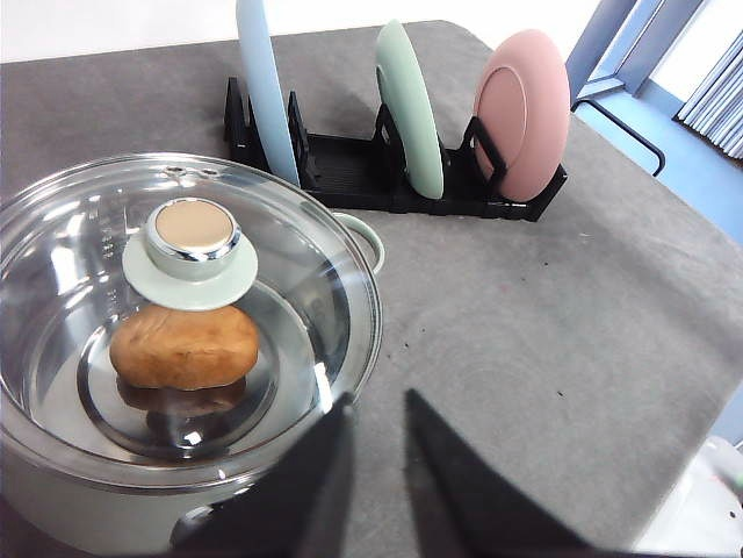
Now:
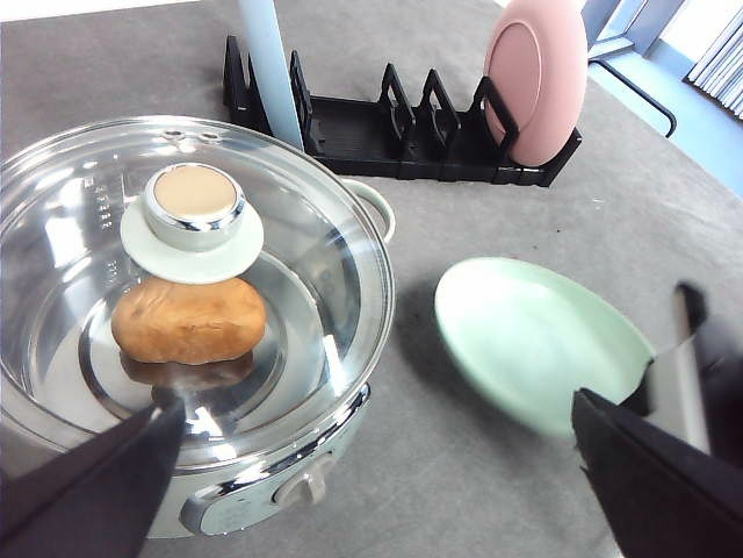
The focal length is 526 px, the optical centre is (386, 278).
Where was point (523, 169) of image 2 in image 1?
[511, 204]
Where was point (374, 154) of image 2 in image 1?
[367, 188]
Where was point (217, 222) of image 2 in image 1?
[214, 253]
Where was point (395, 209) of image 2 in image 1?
[386, 242]
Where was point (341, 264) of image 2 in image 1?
[332, 294]
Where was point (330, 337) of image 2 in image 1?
[321, 365]
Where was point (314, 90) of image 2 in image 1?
[310, 128]
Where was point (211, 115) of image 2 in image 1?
[212, 152]
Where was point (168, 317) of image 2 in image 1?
[165, 344]
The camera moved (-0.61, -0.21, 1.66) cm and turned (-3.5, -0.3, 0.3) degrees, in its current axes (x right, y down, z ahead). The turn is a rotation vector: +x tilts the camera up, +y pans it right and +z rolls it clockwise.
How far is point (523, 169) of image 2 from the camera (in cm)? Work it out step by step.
Same point in image 1: (511, 204)
Lens distortion: small
Without the rotation = (511, 204) rotated by (3.5, 0.3, -0.3) degrees = (515, 170)
Disparity in x = 515 - 523 = -8 px, too small to triangulate
Estimated depth ≈ 66.5 cm
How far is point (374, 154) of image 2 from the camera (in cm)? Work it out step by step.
Same point in image 1: (367, 188)
Lens distortion: small
Without the rotation = (367, 188) rotated by (3.5, 0.3, -0.3) degrees = (369, 155)
Disparity in x = 369 - 374 = -5 px, too small to triangulate
Estimated depth ≈ 62.9 cm
